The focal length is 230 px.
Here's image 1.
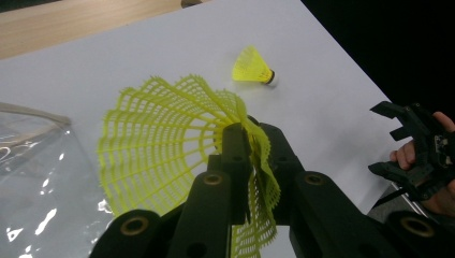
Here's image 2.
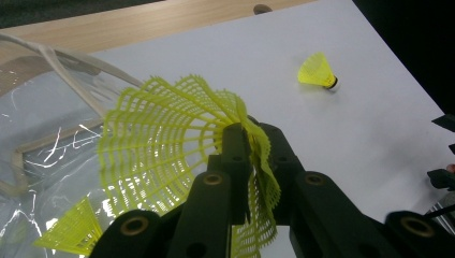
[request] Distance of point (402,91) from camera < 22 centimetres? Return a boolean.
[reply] False
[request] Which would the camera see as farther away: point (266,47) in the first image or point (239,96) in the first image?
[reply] Point (266,47) in the first image
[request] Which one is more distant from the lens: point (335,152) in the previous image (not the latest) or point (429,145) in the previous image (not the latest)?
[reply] Point (335,152) in the previous image (not the latest)
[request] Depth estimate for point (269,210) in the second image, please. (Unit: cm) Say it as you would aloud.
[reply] Eight centimetres
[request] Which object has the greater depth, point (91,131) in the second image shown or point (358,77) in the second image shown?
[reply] Point (358,77) in the second image shown
